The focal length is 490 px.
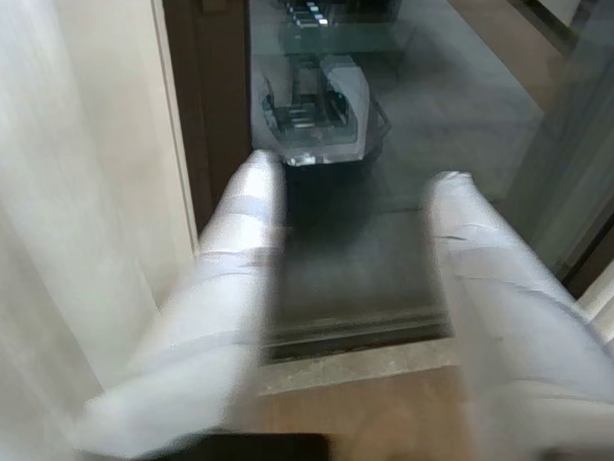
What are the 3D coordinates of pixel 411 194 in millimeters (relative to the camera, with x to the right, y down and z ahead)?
(205, -70, 948)

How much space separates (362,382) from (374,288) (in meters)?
0.29

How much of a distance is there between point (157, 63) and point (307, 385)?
102.7 centimetres

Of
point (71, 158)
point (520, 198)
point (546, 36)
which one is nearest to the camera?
point (71, 158)

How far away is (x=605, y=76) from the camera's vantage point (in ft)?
2.57

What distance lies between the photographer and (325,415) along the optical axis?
1284mm

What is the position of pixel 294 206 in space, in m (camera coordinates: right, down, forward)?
(-0.024, -0.046, 0.931)

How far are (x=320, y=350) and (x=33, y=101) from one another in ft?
3.53

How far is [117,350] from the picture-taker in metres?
0.81

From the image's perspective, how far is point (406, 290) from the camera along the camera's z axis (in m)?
1.25

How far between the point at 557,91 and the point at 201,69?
0.57 metres

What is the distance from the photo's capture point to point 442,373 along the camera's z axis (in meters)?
1.32

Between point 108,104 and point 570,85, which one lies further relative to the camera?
point 570,85

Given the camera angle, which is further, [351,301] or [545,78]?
[351,301]

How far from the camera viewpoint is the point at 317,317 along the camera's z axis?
4.269ft

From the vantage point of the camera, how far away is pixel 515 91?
76.8 centimetres

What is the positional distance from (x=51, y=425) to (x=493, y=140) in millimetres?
890

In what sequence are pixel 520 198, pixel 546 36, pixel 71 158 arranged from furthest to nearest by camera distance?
pixel 520 198
pixel 546 36
pixel 71 158

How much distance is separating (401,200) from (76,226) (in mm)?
605

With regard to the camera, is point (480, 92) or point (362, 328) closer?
point (480, 92)

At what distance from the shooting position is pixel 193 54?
613 millimetres

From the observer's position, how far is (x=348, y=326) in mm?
1348

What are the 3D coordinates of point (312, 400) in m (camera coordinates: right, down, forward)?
(0.016, 0.460, 1.307)
